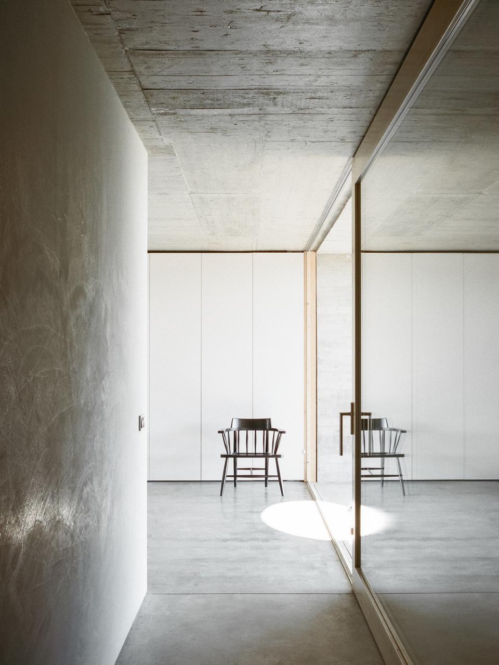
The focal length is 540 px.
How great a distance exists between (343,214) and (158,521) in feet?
10.5

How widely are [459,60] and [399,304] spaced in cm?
95

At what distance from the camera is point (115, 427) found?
8.18 feet

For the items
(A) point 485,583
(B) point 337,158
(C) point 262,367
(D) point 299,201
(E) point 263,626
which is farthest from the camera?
(C) point 262,367

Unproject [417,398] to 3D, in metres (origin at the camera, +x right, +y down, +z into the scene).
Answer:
(0.63, 0.25, 2.04)

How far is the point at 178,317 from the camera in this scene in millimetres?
6641

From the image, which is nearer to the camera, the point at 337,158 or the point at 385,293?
the point at 385,293

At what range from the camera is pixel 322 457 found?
6.75 meters

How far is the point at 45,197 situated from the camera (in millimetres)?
1608

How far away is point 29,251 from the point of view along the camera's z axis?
1.48 m

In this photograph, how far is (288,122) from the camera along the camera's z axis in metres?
2.96

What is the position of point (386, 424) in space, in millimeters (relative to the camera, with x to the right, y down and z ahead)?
(654, 438, 2584)

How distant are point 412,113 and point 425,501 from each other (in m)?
1.52

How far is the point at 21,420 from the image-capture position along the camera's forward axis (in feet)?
4.65

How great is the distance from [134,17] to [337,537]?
3740 mm

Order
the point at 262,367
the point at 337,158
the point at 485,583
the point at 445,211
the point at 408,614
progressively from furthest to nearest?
the point at 262,367 → the point at 337,158 → the point at 408,614 → the point at 445,211 → the point at 485,583

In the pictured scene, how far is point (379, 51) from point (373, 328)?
4.20 feet

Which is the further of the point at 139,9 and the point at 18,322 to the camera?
the point at 139,9

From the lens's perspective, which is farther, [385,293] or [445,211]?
[385,293]

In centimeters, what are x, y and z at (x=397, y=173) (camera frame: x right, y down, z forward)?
(66, -70, 241)

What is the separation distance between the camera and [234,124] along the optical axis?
3.00 m

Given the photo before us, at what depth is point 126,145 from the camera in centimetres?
282

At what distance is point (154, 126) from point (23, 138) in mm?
1725
